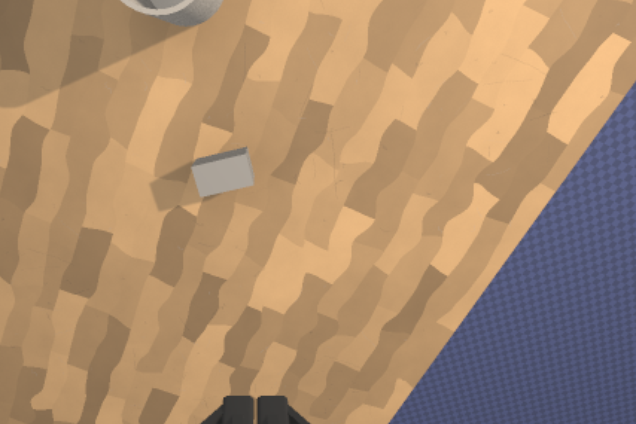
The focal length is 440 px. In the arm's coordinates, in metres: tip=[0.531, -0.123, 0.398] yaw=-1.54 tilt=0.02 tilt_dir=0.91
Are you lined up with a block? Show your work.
Block: at (224, 171)
Spot straight below the gripper: (262, 161)
Gap right in the picture ≈ -0.031 m
Gap up in the picture ≈ -0.002 m
Picture right, in the arm's axes = (cos(yaw), sin(yaw)) = (cos(-1.54), sin(-1.54)) = (0.031, -1.000)
Picture up, in the arm's axes = (-sin(yaw), cos(yaw)) = (1.000, 0.031)
Move = gap right × picture right + gap up × picture up = -0.031 × (0.031, -1.000) + (-0.002) × (1.000, 0.031) = (-0.003, 0.031) m
Target = tip + move = (0.531, -0.123) + (-0.003, 0.031) = (0.528, -0.092) m
Length of the move = √((-0.003)² + 0.031²) = 0.031 m
Lined up (within 0.02 m)? 0.031 ≥ 0.02, so no
